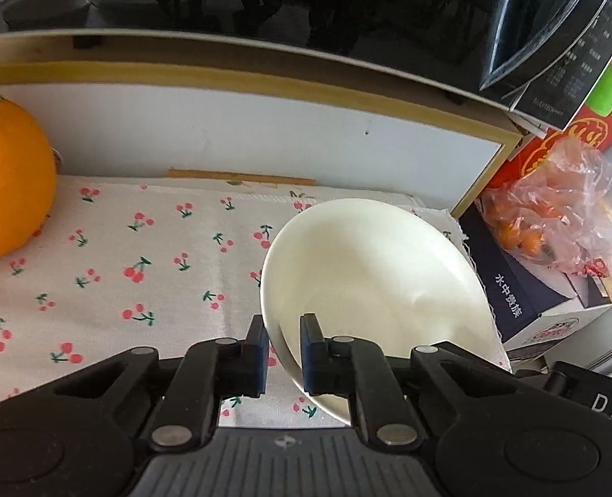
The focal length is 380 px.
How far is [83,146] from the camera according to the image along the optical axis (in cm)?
23.0

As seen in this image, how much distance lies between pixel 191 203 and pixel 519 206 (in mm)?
427

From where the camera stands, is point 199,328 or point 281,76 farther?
point 281,76

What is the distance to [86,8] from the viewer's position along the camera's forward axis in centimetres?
12.7

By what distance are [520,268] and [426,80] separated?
14.10 inches

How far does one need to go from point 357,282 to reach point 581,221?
0.418m

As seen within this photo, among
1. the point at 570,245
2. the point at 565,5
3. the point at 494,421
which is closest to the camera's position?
the point at 494,421

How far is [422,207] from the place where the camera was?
0.319m

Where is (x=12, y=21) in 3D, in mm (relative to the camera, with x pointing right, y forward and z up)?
(-137, 115, 106)

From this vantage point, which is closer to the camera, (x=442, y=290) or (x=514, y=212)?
(x=442, y=290)

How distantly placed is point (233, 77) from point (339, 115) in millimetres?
83

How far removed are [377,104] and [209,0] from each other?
156 millimetres

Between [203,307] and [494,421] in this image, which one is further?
[203,307]

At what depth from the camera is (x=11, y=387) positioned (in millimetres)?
141

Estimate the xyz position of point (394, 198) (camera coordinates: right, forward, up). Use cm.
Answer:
(7.7, 32.2, 4.3)

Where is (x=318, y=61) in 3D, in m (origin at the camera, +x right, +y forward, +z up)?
(0.011, 0.255, 0.136)

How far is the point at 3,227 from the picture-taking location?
6.02 inches

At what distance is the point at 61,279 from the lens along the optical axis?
7.32 inches

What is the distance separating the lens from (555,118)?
9.51 inches

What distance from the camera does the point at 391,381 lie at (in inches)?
3.18

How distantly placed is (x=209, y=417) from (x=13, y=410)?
0.134ft

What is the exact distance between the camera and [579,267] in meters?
0.432

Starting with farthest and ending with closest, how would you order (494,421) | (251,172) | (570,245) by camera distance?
1. (570,245)
2. (251,172)
3. (494,421)
